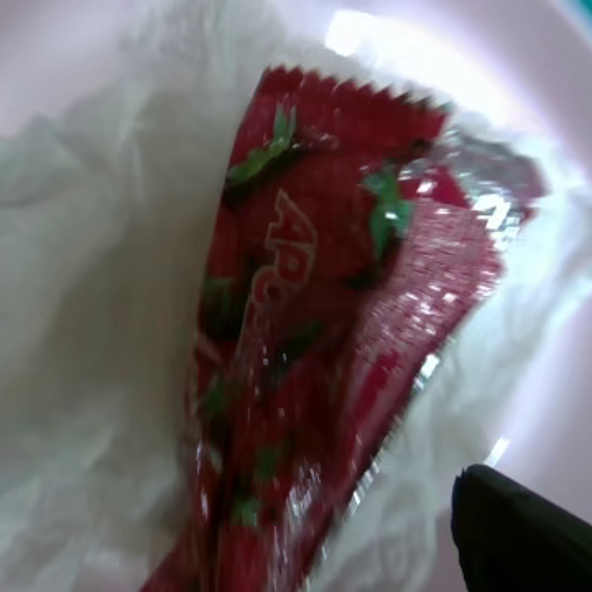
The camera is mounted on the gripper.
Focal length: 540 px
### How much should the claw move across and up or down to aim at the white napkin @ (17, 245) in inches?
2.0 to the left / 1.0 up

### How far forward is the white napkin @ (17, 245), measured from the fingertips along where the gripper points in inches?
2.0

